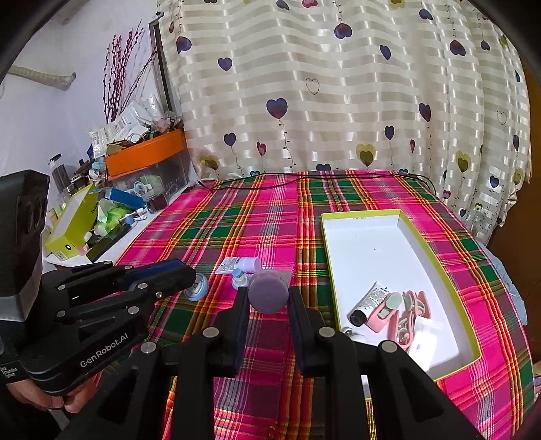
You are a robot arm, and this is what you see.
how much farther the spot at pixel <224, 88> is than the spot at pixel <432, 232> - 21.5 cm
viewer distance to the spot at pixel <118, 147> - 48.1 cm
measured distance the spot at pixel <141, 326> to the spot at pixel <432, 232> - 43.1 cm
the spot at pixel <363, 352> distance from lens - 6.8 cm
